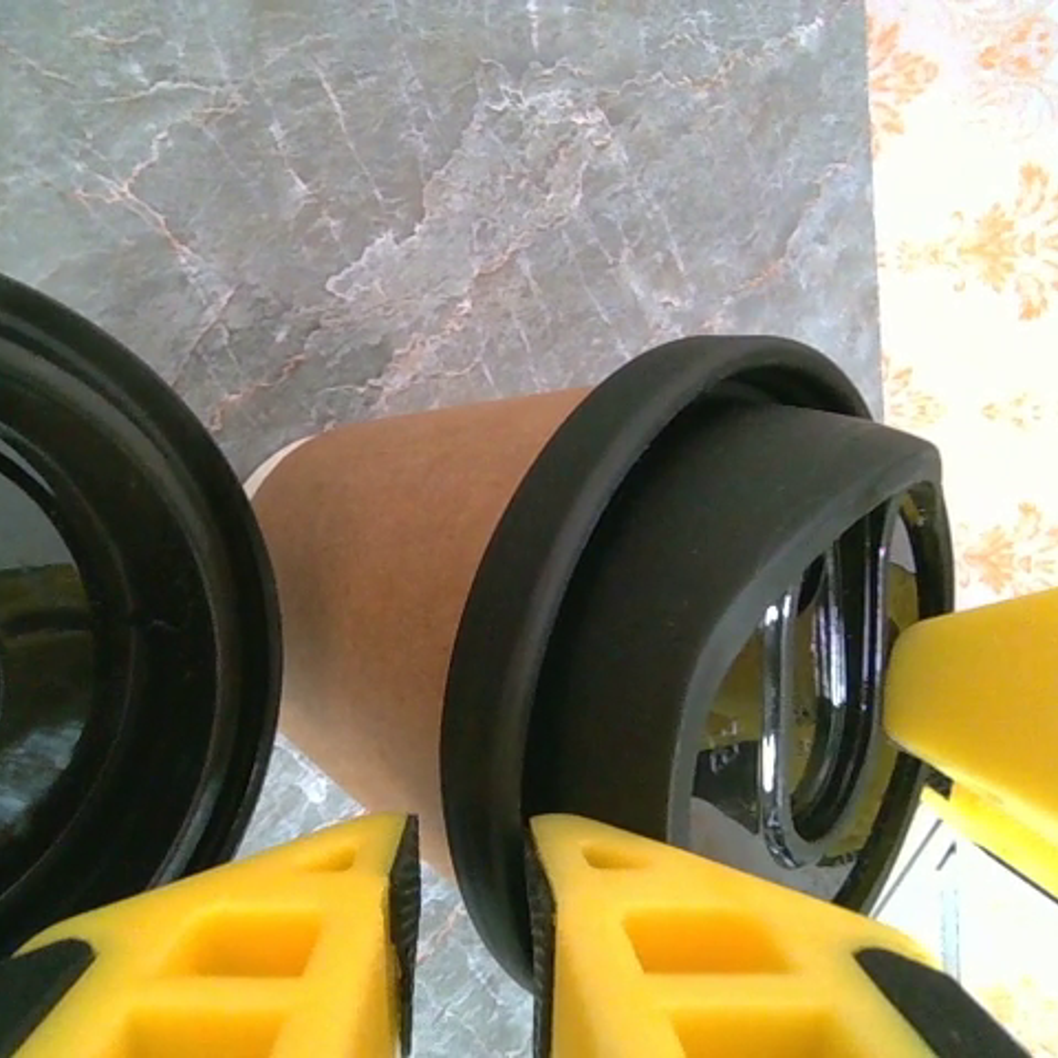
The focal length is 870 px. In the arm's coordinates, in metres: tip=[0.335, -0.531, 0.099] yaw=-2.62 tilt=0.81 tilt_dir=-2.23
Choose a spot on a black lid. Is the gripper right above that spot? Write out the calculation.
Black lid: pixel (23, 640)
Going straight down, the gripper lands at: (467, 851)
Gap right in the picture ≈ -0.029 m
Gap up in the picture ≈ 0.021 m
Picture right, in the arm's axes = (cos(yaw), sin(yaw)) = (cos(-2.62), sin(-2.62)) = (-0.867, -0.498)
Picture up, in the arm's axes = (-sin(yaw), cos(yaw)) = (0.498, -0.867)
Move = gap right × picture right + gap up × picture up = -0.029 × (-0.867, -0.498) + 0.021 × (0.498, -0.867) = (0.036, -0.004) m
Target = tip + move = (0.335, -0.531) + (0.036, -0.004) = (0.371, -0.535) m
Length of the move = √(0.036² + (-0.004)²) = 0.036 m
Lined up (within 0.02 m)? 0.036 ≥ 0.02, so no
